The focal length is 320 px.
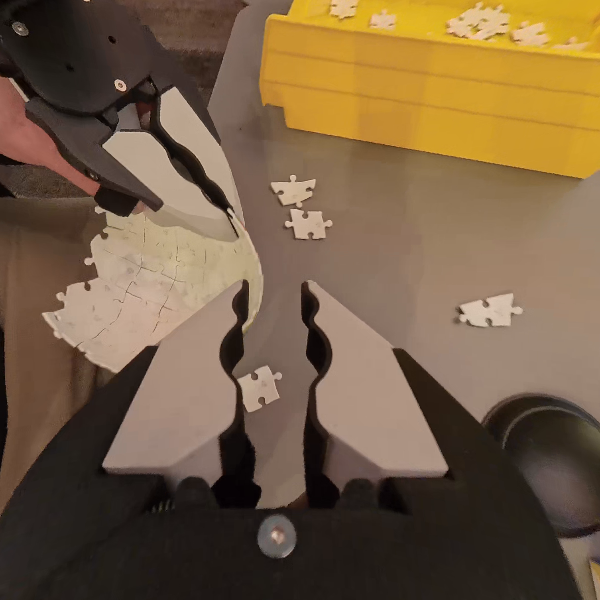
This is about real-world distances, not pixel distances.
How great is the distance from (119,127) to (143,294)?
11.1cm

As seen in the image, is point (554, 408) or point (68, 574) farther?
point (554, 408)

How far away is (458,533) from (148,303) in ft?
0.769

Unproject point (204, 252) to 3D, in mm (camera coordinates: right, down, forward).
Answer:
(-76, -36, 243)

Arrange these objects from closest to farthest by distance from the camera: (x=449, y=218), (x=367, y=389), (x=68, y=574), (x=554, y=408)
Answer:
(x=68, y=574), (x=367, y=389), (x=554, y=408), (x=449, y=218)

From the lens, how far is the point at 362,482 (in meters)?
0.060

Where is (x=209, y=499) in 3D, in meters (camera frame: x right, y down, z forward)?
(-0.017, 0.036, 0.054)

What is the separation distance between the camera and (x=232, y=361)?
0.102m

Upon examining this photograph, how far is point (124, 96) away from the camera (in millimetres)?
174

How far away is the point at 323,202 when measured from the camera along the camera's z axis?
296 mm

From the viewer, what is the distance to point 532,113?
24.8 cm

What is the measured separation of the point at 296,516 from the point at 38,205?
396 mm

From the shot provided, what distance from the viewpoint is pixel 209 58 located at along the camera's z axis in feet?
4.355

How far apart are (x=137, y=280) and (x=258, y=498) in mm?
184

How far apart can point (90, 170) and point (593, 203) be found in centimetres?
37.3

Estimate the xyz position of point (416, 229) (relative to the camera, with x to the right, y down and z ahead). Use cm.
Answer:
(9.6, -5.8, 28.6)

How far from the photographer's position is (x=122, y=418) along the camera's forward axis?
6.8 cm

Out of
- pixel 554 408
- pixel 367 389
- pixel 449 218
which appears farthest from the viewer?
pixel 449 218

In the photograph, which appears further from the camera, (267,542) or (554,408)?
(554,408)

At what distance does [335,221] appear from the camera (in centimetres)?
29.0

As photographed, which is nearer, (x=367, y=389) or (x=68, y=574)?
(x=68, y=574)

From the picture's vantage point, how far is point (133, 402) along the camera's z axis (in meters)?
0.072

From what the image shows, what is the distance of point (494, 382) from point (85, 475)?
10.40 inches
